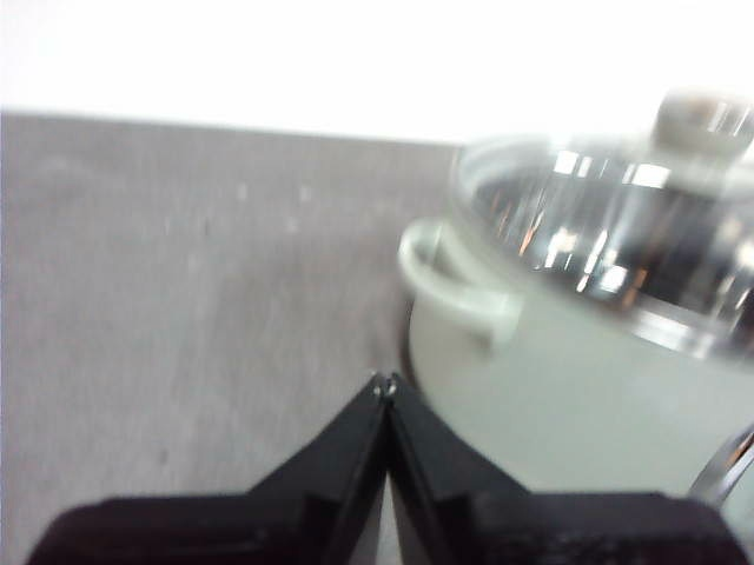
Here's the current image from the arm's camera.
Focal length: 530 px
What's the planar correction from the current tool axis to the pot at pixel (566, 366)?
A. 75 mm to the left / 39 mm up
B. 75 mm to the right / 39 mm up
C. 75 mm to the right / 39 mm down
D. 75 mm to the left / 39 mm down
C
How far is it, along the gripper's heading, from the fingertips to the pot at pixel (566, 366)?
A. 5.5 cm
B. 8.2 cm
B
